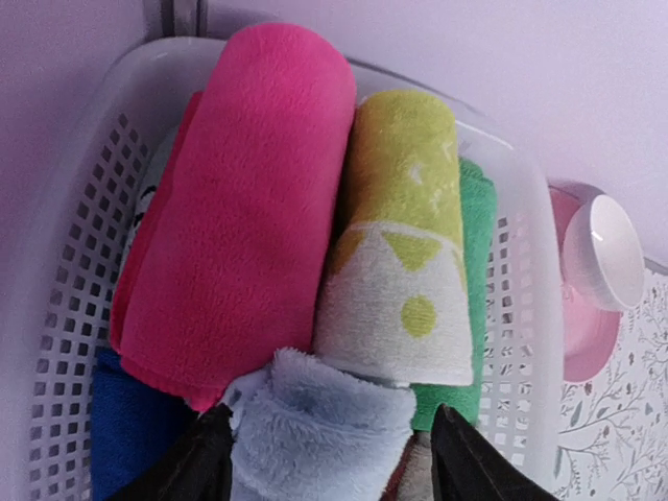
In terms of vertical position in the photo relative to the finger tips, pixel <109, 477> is further down.
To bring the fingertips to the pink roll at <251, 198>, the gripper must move 2.7 centimeters to the left, 5.1 centimeters up and 4.9 centimeters forward.
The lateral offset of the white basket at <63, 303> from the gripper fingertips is 11.9 centimeters to the left.
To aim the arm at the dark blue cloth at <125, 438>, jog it 9.6 centimeters to the left and 5.1 centimeters down.
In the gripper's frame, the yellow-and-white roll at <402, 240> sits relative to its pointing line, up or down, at 3.2 centimeters up.
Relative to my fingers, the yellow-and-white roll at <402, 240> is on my right.
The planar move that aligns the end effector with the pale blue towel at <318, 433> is 0.4 centimeters to the left and 0.8 centimeters down.
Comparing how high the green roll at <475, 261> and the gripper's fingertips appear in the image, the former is higher.
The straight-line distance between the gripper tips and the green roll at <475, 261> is 13.5 centimeters.
